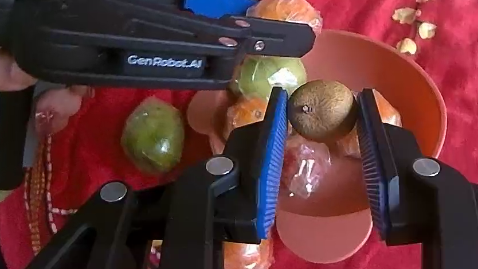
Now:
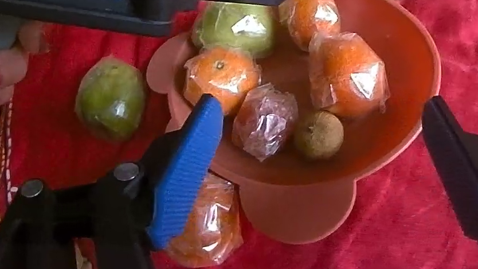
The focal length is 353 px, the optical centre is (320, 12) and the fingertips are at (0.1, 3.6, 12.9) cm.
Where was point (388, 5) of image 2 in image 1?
[403, 61]
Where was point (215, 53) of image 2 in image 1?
[253, 102]
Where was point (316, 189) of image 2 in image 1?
[339, 220]
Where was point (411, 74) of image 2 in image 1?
[420, 124]
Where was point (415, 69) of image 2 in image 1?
[425, 120]
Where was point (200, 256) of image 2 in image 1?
out of view
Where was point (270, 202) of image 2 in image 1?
[301, 230]
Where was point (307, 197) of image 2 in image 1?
[332, 226]
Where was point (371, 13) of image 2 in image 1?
[387, 67]
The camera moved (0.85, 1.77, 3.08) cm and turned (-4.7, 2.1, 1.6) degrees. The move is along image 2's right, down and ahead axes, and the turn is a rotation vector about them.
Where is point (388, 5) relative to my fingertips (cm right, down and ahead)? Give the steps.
In image 1: (403, 61)
Lens distortion: too large to triangulate
Depth: about 20.0 cm
Right of the camera = (x - centre x) * depth / focal length = (388 - 320) * 20.0 / 353 = 3.9 cm
Down from the camera = (y - centre y) * depth / focal length = (5 - 12) * 20.0 / 353 = -0.4 cm
From the fingertips = (right, down, depth) - fingertips = (3.9, -0.4, 20.0) - (0.1, 3.6, 12.9) = (3.8, -4.0, 7.1) cm
If I closed now, would that point be between the fingertips? no
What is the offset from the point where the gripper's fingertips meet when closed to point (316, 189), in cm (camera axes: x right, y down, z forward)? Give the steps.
In image 1: (339, 220)
Lens distortion: too large to triangulate
Depth: about 12.5 cm
Right of the camera: about -0.2 cm
Down from the camera: about 6.9 cm
From the fingertips = (right, down, depth) - fingertips = (-0.2, 6.9, 12.5) - (0.1, 3.6, 12.9) = (-0.3, 3.3, -0.4) cm
If I closed now, would that point be between the fingertips? no
